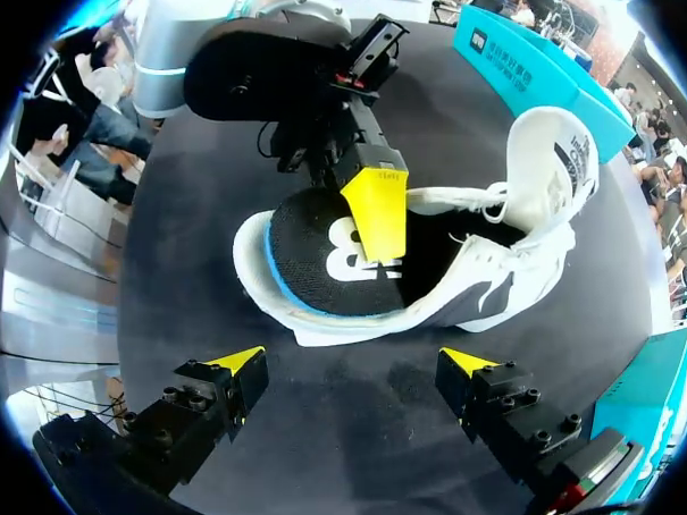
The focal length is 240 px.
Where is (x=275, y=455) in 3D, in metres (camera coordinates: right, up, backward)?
(-0.068, -0.188, -0.163)

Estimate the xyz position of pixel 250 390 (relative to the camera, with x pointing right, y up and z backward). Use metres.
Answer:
(-0.044, -0.061, -0.092)

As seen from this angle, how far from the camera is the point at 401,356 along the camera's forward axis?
189mm

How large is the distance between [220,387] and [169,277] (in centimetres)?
22.2

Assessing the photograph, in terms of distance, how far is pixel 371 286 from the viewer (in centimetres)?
10.3

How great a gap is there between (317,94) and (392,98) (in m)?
0.251

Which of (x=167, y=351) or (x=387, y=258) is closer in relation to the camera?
(x=387, y=258)

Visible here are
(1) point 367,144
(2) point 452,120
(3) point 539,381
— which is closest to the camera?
(1) point 367,144

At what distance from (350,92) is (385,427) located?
24.6 centimetres

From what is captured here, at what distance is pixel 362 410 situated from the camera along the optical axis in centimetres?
17.6

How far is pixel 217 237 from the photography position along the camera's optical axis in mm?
232

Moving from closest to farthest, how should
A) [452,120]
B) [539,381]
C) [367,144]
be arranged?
[367,144] → [539,381] → [452,120]

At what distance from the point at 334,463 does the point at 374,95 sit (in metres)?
0.286

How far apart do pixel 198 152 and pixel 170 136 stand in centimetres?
11.5

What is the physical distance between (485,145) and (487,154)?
0.058 ft

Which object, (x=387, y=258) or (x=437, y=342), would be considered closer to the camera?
(x=387, y=258)

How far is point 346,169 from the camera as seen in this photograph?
96 millimetres

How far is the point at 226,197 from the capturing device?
246mm

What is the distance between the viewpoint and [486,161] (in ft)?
0.813

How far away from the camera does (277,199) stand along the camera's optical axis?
241 millimetres

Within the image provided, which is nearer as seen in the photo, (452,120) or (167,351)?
(167,351)

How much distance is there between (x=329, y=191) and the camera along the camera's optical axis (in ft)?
0.349

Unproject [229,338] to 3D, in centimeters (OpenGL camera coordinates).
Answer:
(-10.9, -7.6, -20.0)
